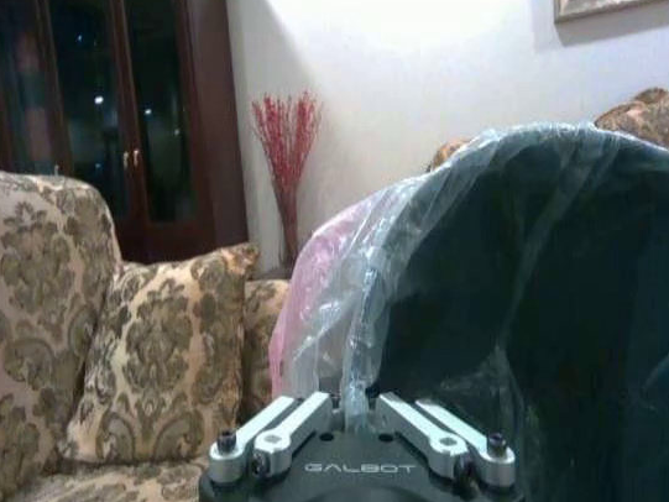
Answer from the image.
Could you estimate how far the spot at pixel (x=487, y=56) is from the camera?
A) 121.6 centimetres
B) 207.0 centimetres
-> B
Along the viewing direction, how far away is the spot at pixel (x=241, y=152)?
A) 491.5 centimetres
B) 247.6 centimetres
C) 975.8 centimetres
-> B
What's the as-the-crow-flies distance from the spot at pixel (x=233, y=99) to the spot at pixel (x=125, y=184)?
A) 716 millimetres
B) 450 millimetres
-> A
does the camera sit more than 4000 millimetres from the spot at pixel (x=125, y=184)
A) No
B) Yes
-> A
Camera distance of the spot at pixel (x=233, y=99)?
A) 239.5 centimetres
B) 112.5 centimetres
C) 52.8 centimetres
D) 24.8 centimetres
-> A
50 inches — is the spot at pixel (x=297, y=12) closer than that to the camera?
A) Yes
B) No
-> B
